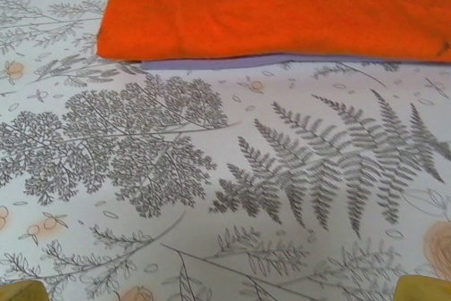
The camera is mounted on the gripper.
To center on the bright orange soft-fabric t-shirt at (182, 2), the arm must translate left.
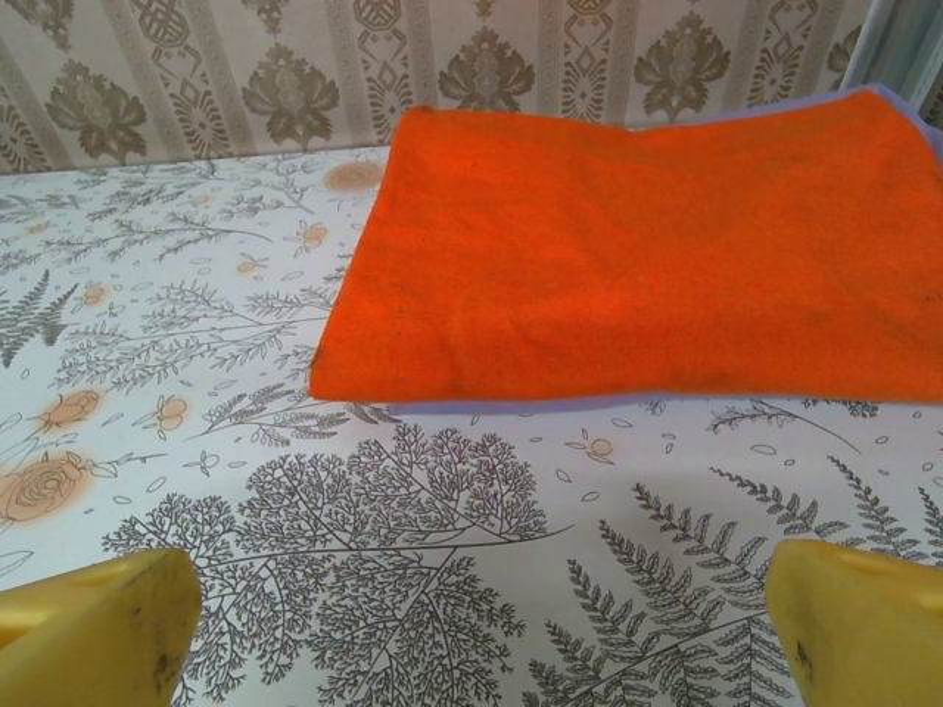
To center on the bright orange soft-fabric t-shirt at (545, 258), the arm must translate right.
